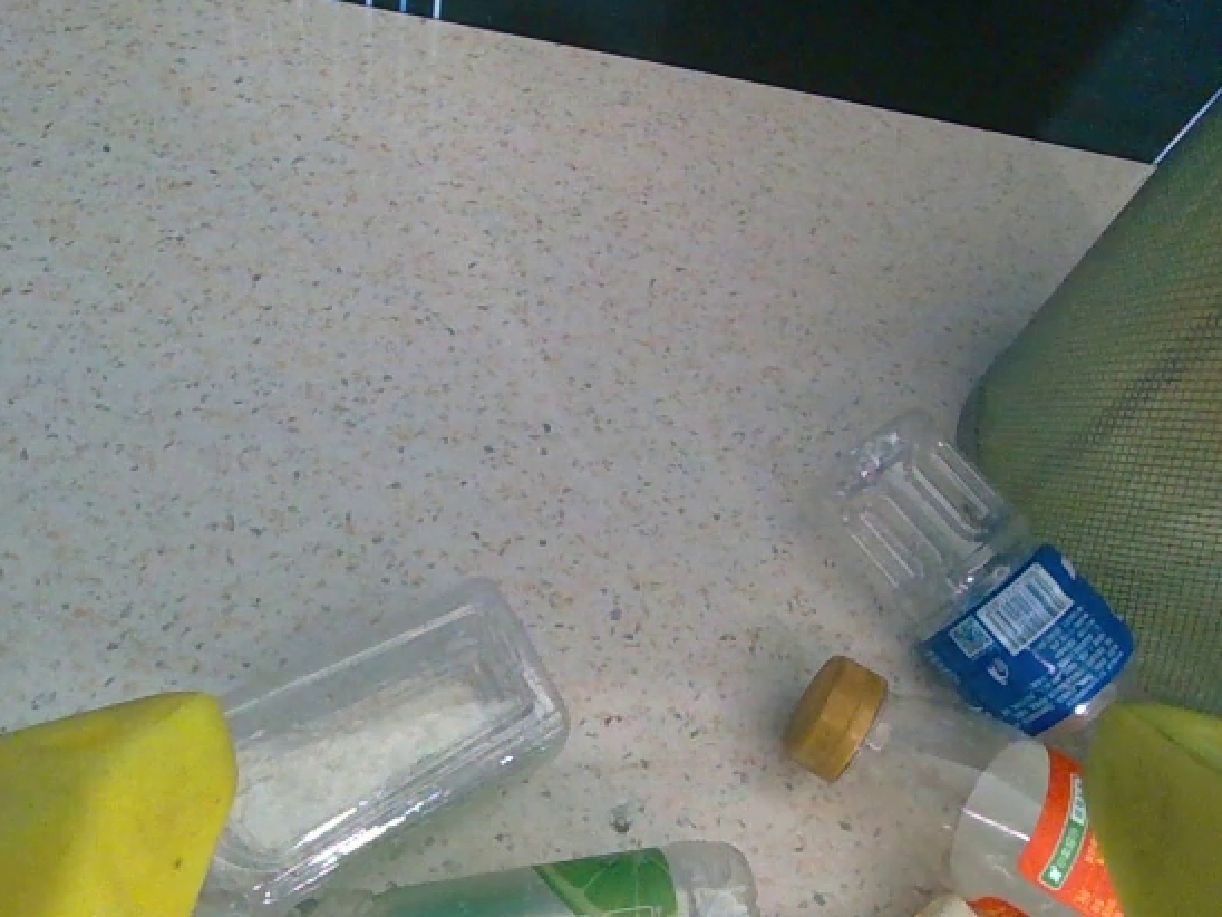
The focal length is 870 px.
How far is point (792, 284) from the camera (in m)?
0.449
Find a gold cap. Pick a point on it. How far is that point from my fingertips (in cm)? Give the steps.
Where the fingertips would meet: pixel (655, 744), depth ≈ 9.3 cm
Gold cap: pixel (835, 715), depth ≈ 28.1 cm
Ahead = object depth − fingertip depth = 28.1 − 9.3 = 18.8 cm
Right of the fingertips ≈ 6.1 cm
Down from the fingertips ≈ 6.0 cm
Total distance = √(ahead² + right² + down²) = √(18.8² + 6.1² + 6.0²) = 20.7 cm
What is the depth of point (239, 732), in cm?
22.1
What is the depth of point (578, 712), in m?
0.304
